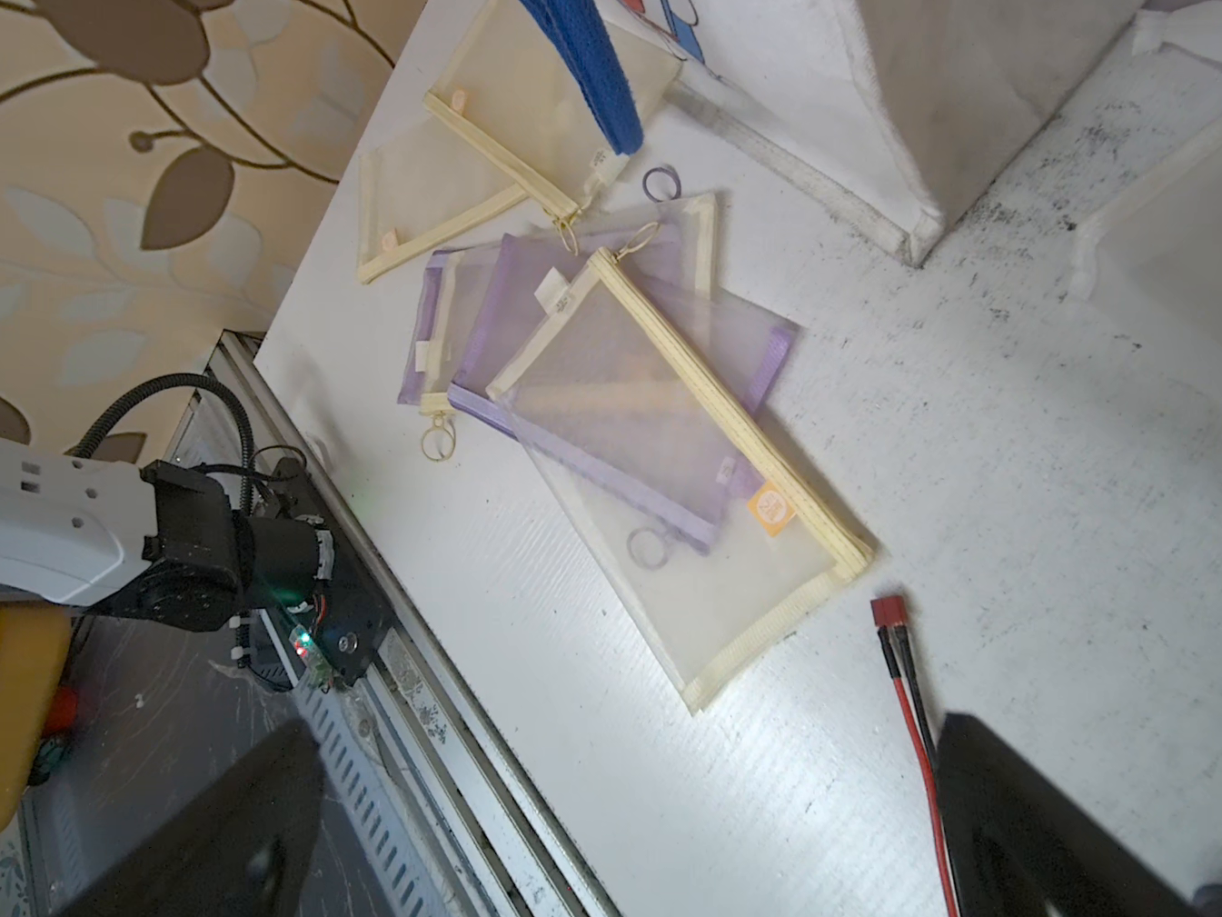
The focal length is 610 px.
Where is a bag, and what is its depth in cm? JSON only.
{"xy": [611, 387], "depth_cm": 37.0}
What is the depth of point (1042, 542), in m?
0.246
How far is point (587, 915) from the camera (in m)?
0.322
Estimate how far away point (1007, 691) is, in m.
0.244
